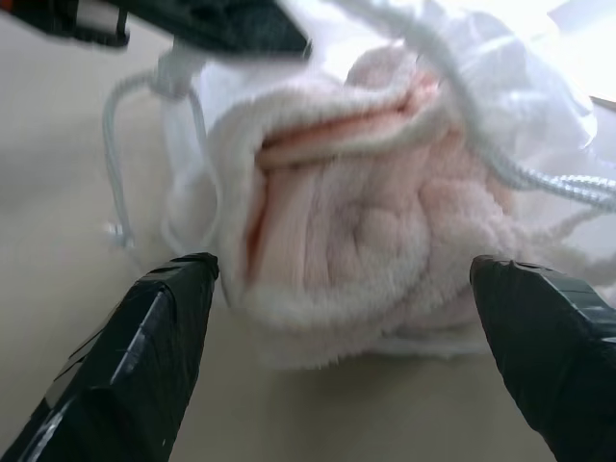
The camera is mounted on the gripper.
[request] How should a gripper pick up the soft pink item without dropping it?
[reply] Pinch a thick fold firmly.
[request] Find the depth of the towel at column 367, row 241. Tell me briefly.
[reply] That's 106 mm.
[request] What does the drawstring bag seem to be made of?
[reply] It seems to be made of thin, translucent white plastic or a sheer fabric.
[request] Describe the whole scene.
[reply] A bundled, fluffy pale pink cloth sits on a plain light surface, with a translucent white bag and its pale cords around it. Two dark gripper fingers reach in from the lower left and right, and another dark piece shows at the upper left.
